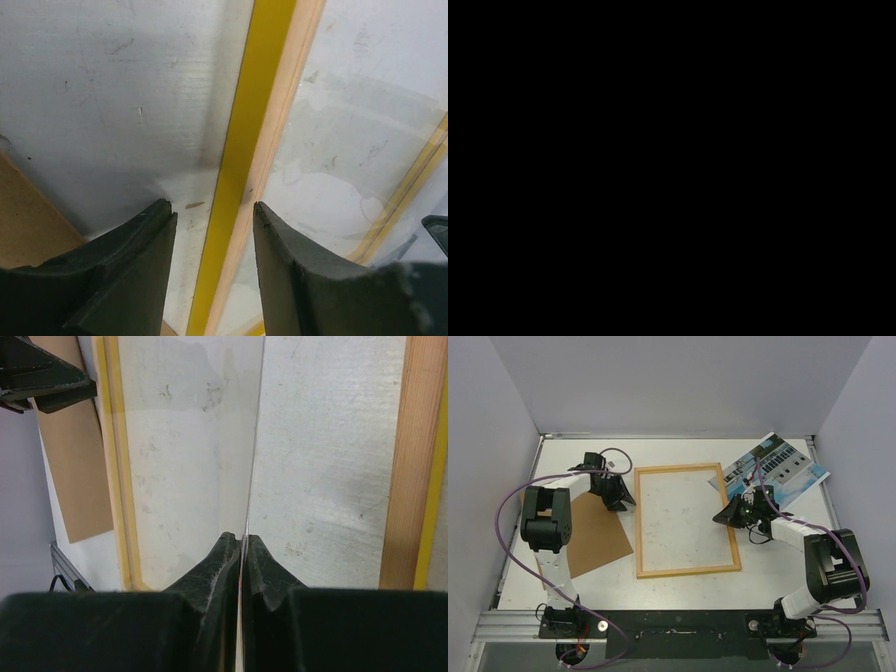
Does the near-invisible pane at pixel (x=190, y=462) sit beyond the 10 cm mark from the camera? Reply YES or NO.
YES.
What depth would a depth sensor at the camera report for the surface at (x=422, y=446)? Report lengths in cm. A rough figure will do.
Around 13 cm.
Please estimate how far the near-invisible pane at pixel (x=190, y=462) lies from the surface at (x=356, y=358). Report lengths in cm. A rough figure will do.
Around 16 cm.
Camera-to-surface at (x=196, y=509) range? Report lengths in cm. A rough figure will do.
Around 28 cm.
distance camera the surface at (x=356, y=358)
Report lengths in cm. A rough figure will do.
Around 15 cm.
